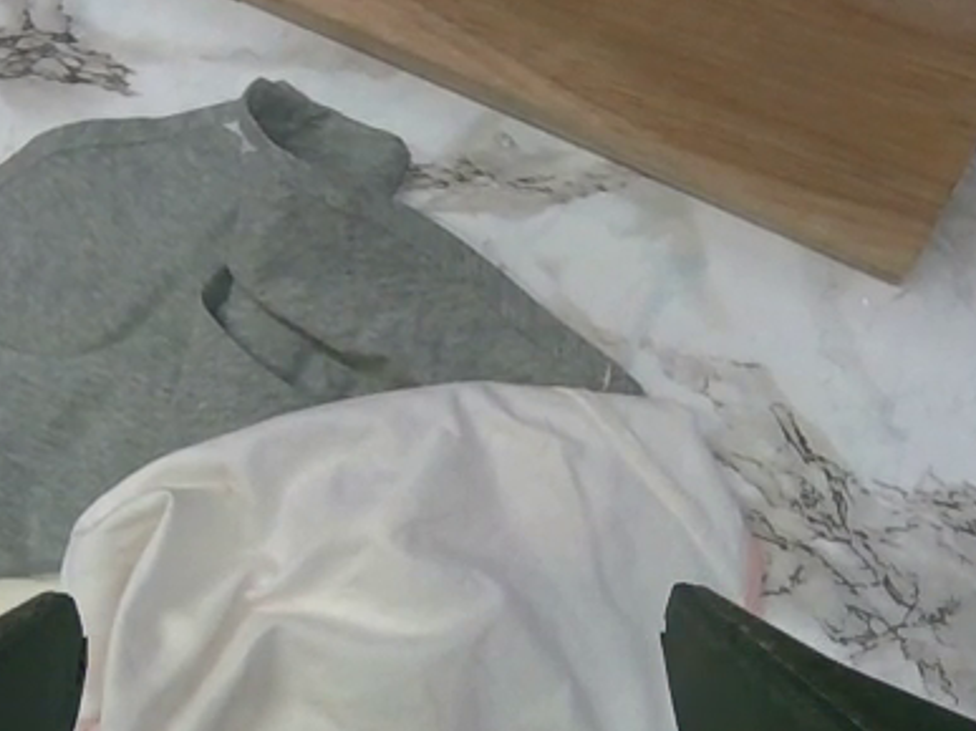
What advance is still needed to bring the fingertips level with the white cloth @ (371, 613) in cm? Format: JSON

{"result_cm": 6.0}

